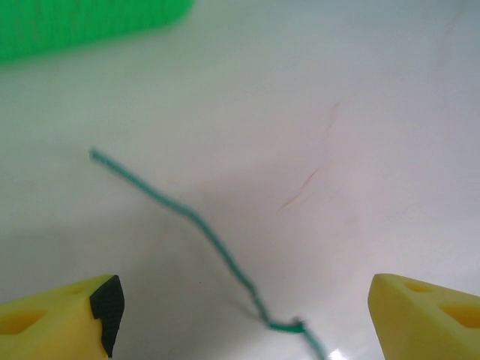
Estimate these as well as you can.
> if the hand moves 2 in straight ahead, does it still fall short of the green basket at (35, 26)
Yep.
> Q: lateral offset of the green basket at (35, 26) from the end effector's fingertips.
Left by 85 mm.
